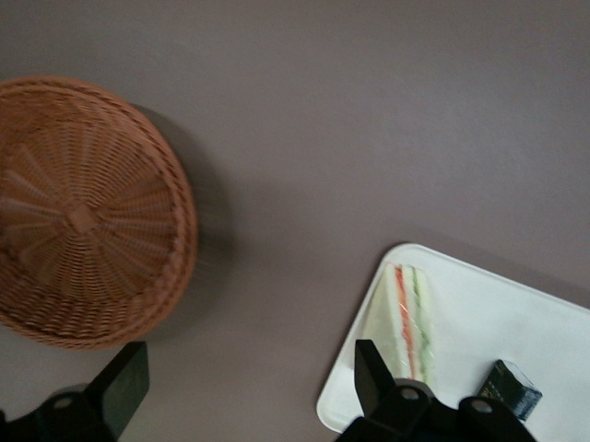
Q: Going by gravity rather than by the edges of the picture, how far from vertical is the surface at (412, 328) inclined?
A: 88°
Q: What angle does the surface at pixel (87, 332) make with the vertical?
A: 31°
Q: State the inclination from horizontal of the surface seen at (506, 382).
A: 85°
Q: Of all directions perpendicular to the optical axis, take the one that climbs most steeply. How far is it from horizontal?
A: 12°
